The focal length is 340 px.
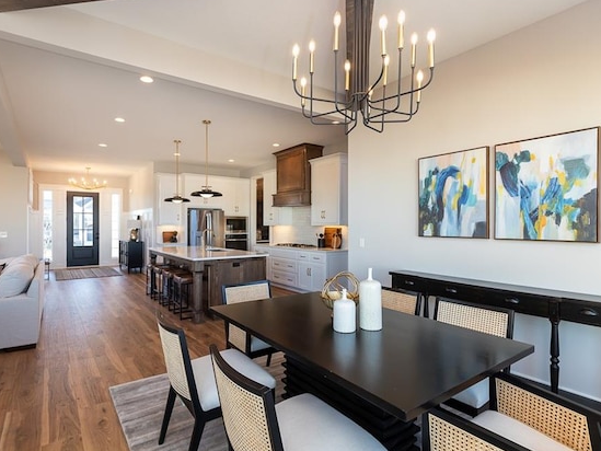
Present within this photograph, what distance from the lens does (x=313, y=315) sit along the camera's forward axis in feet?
7.10

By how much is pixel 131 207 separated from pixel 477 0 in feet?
33.1

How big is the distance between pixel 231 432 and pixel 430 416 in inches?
30.4

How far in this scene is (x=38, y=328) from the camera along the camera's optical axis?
357 centimetres

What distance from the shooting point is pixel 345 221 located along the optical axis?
5.88 metres

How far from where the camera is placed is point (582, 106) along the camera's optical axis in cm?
253

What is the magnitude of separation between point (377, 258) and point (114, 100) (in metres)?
3.74

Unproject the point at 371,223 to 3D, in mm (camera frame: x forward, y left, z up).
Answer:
(4050, -842, 19)

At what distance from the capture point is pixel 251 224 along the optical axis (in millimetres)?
8752

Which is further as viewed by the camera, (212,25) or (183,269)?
(183,269)

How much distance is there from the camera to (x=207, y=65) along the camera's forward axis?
3.14 metres

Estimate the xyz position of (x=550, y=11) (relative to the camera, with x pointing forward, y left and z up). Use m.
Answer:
(2.60, -1.87, 1.61)

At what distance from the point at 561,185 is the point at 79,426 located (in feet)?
12.4

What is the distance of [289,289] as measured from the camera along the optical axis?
672cm

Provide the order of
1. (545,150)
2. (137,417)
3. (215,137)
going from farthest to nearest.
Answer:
(215,137), (545,150), (137,417)

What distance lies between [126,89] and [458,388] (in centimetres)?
422

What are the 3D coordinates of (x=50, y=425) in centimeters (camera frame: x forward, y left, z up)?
(218, 164, -131)

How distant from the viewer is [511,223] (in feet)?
9.44

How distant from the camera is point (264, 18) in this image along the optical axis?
8.53ft

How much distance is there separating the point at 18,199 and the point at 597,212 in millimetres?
9302

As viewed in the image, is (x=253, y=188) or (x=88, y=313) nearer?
(x=88, y=313)

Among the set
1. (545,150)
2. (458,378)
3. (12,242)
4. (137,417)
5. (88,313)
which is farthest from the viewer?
(12,242)

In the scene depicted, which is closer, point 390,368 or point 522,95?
point 390,368
